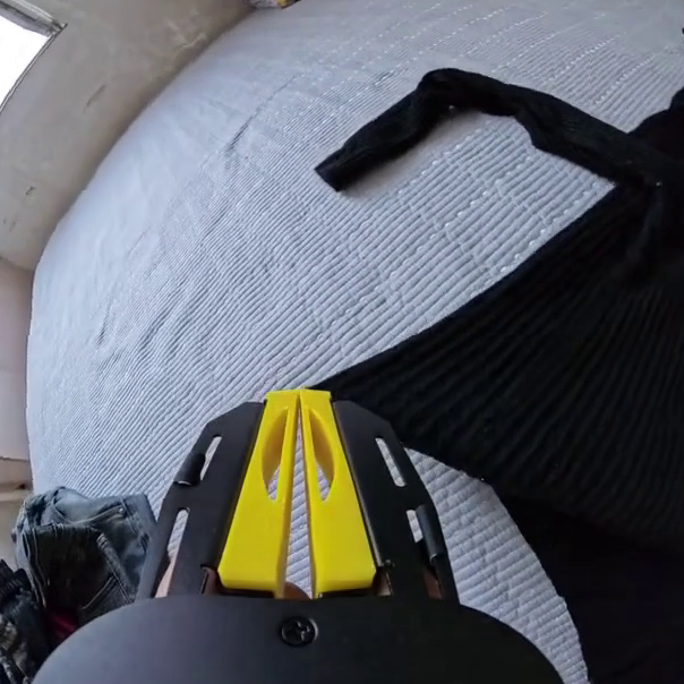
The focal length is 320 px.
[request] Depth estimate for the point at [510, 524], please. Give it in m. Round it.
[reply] 0.19 m
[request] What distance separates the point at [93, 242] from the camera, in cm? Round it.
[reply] 72 cm
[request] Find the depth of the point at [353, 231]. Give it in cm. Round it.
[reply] 33 cm
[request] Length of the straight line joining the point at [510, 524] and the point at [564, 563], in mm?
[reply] 51 mm
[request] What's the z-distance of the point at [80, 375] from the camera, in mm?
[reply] 527 mm
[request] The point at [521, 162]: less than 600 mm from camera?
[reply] Yes
